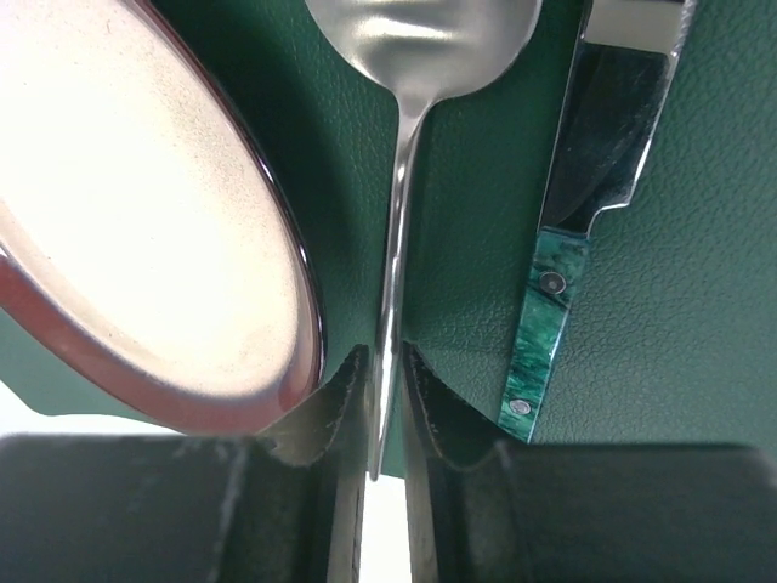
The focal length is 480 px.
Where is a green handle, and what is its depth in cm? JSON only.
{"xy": [560, 252], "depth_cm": 10.9}
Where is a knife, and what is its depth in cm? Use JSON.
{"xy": [629, 41], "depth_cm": 8.4}
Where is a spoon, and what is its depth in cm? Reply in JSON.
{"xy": [432, 51], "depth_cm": 9.2}
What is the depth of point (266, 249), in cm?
14.5
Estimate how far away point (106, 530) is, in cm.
3.0
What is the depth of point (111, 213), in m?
0.169
